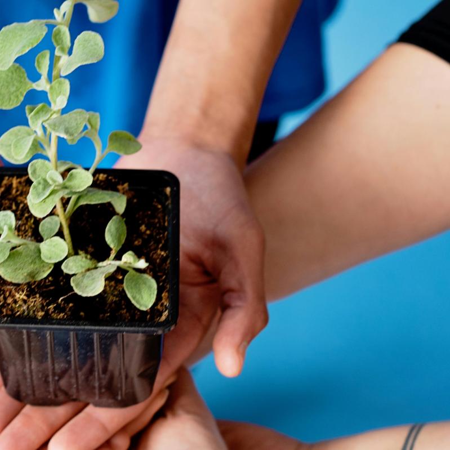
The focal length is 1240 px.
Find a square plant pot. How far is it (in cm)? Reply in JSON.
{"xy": [70, 321], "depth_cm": 50.8}
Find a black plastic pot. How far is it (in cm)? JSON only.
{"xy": [80, 343], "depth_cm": 53.1}
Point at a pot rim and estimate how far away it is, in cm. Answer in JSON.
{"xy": [88, 325], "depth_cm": 50.6}
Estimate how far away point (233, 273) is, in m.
0.574
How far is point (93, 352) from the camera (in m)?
0.538
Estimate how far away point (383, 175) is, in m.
0.721
